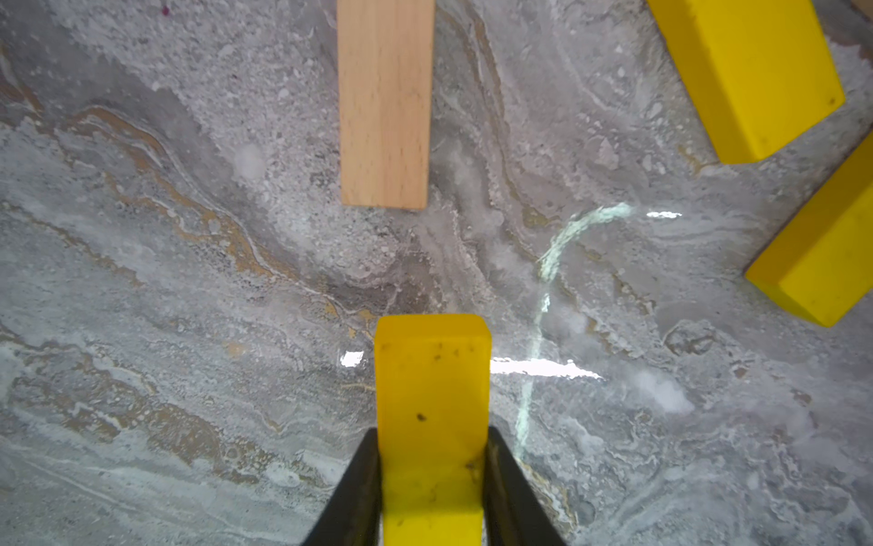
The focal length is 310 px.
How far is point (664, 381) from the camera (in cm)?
13.7
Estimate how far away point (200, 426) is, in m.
0.144
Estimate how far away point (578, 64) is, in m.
0.107
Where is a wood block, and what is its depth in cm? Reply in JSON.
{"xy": [386, 103], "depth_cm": 9.6}
